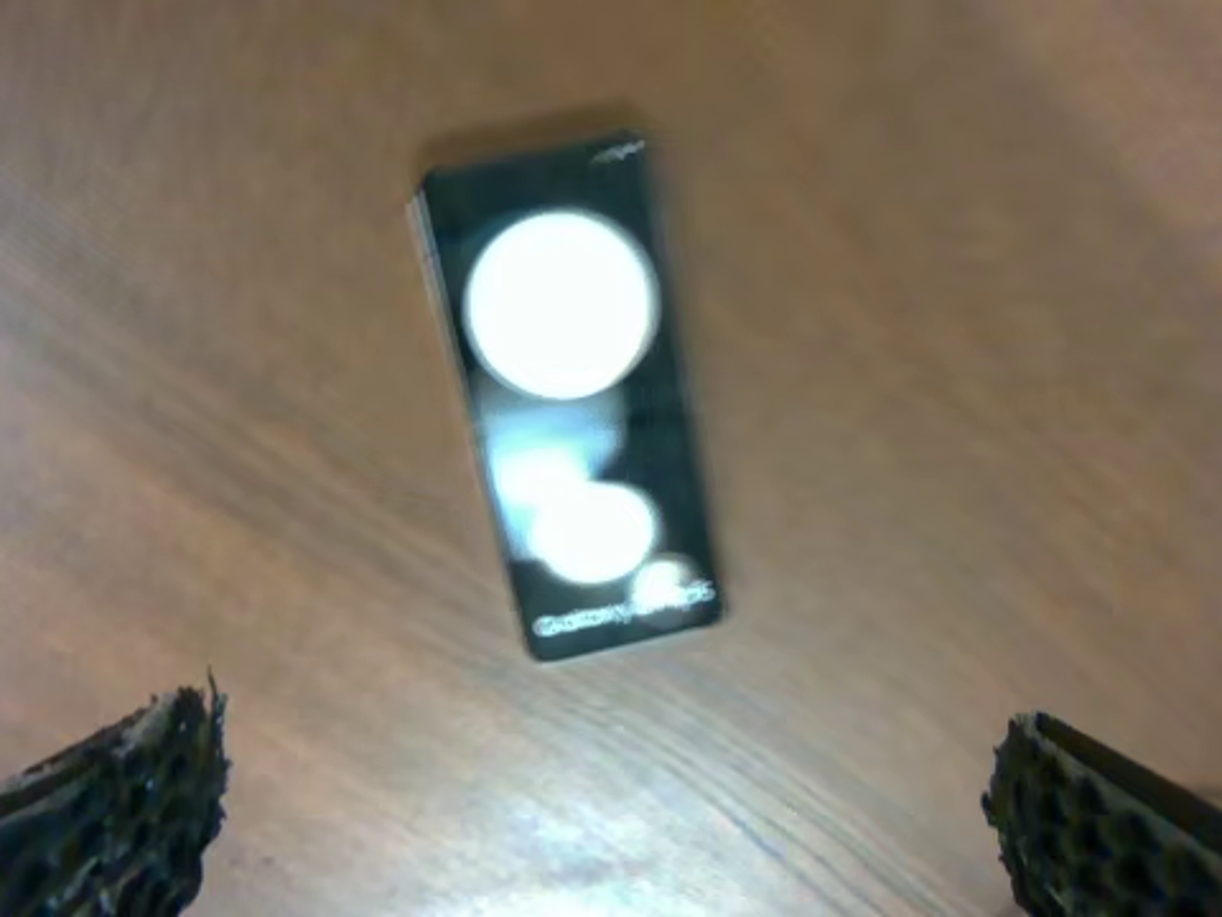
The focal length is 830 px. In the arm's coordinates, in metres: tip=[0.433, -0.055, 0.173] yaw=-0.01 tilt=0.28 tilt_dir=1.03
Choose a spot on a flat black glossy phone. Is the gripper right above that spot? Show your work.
Flat black glossy phone: pixel (568, 406)
Spot straight below the gripper: (543, 445)
Offset right in the picture ~ 0.008 m
Offset up in the picture ~ 0.012 m
Picture right, in the arm's axes = (cos(yaw), sin(yaw)) = (cos(-0.01), sin(-0.01)) = (1.000, -0.010)
Picture up, in the arm's axes = (-sin(yaw), cos(yaw)) = (0.010, 1.000)
Move = offset right * picture right + offset up * picture up = 0.008 * (1.000, -0.010) + 0.012 * (0.010, 1.000) = (0.008, 0.012) m
Goal = tip + move = (0.433, -0.055) + (0.008, 0.012) = (0.441, -0.043) m
Distance to move = sqrt(0.008**2 + 0.012**2) = 0.014 m
Lined up (within 0.02 m)? 0.014 < 0.02, so yes
